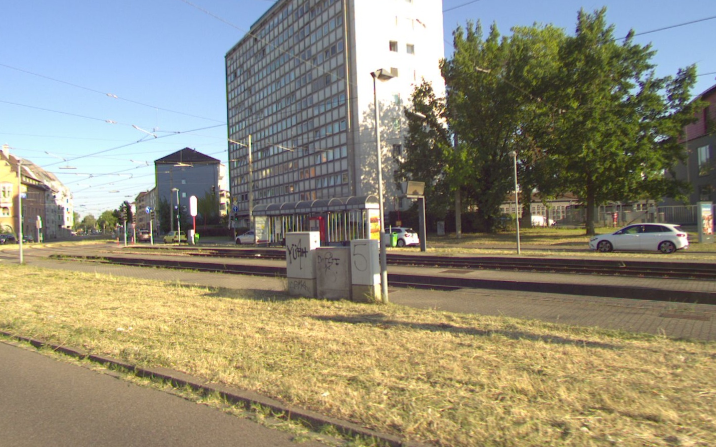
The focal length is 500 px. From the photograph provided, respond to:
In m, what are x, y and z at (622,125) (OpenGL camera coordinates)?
(16.20, 5.89, -32.43)

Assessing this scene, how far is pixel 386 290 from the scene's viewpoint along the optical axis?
9616mm

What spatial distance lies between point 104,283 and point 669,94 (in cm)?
3603

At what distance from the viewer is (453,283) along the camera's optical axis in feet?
46.8

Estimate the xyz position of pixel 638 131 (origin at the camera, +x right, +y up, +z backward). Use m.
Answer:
(18.67, 5.99, -35.32)

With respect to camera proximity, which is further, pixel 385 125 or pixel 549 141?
pixel 385 125

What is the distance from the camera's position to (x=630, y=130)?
32108 mm

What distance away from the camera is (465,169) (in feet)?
115

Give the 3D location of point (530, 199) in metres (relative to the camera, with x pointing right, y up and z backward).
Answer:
(14.00, 1.89, -42.45)

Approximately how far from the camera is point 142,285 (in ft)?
43.2

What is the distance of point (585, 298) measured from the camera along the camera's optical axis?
11357mm

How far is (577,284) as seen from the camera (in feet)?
40.9

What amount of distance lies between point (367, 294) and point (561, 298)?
15.1 ft

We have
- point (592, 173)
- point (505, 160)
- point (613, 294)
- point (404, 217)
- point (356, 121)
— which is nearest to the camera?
point (613, 294)

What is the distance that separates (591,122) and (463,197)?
12.7 m

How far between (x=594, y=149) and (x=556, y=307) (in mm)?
24424

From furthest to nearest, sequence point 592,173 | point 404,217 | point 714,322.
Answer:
1. point 404,217
2. point 592,173
3. point 714,322

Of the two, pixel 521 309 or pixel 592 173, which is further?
pixel 592 173

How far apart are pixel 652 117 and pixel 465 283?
2843cm

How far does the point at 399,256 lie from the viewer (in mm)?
24256

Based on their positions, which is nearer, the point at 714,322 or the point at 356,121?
the point at 714,322

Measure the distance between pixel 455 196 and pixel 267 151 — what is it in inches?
1562

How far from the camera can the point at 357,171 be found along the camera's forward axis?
5484cm
